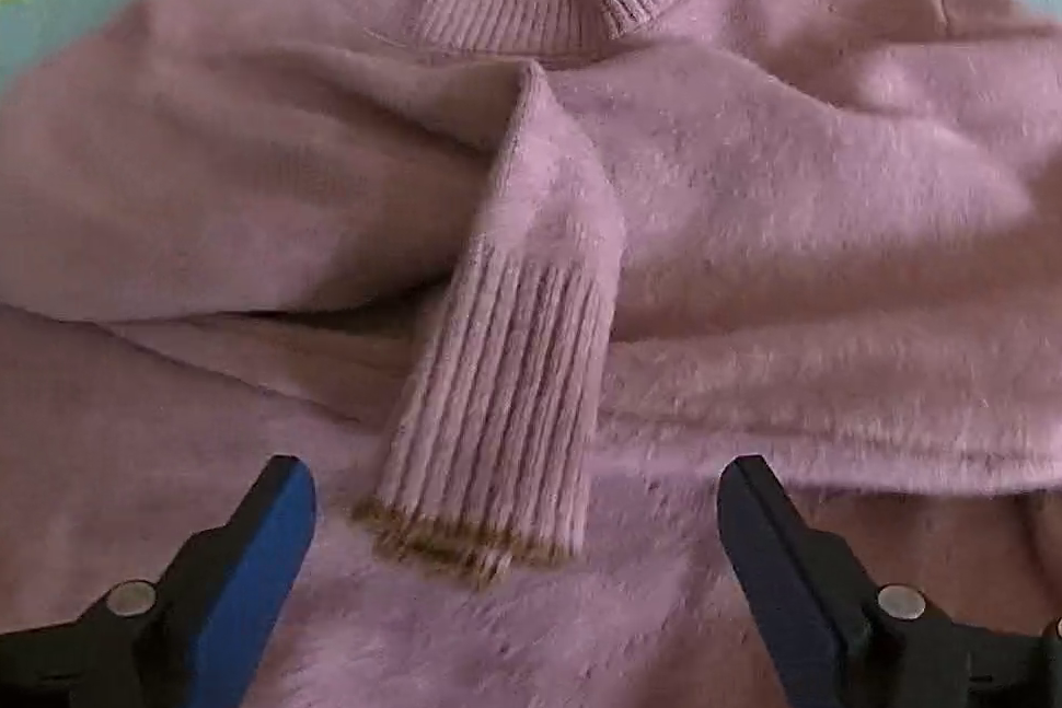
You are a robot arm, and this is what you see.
Would it be accurate to say the collar is farther from the camera than the cuff? yes
Starting at the camera, which would the arm touch after the longer straight move, the collar or the cuff? the collar
Sharing only one half of the picture, right or left, which half would mostly leave out the sweater near [741, 181]? left
